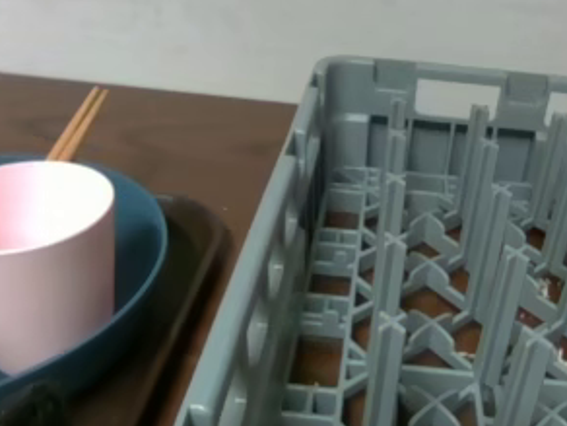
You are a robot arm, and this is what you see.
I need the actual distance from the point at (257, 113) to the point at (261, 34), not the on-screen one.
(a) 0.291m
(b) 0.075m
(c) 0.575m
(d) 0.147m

b

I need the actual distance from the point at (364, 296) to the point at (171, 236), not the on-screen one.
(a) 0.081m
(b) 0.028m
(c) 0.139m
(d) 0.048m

c

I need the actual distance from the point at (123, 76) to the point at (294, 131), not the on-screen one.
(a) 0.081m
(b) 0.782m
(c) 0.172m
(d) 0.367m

d

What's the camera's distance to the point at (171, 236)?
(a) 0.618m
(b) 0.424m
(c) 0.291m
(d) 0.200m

b

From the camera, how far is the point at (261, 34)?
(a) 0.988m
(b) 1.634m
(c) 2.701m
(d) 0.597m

d

